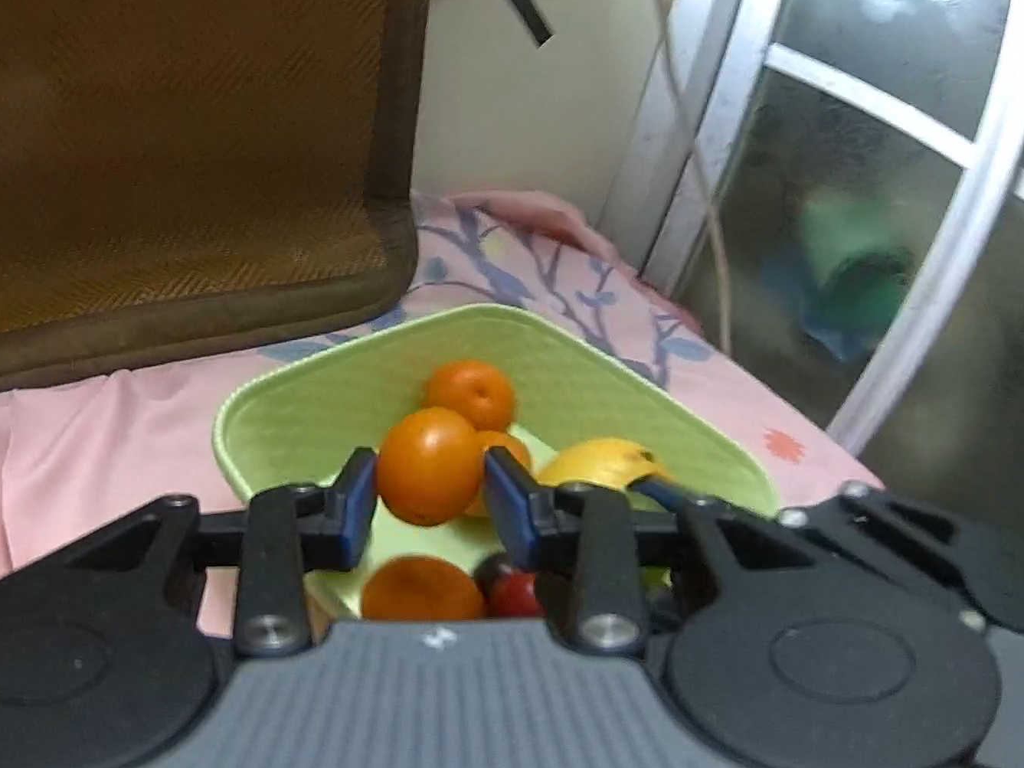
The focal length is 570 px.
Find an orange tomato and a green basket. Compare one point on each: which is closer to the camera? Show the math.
Orange tomato: pixel (431, 470), depth ≈ 13.6 cm
Green basket: pixel (291, 425), depth ≈ 20.7 cm
Comparison: 13.6 < 20.7
Answer: orange tomato
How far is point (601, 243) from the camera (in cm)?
48.1
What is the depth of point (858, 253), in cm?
40.6
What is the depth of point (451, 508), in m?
0.137
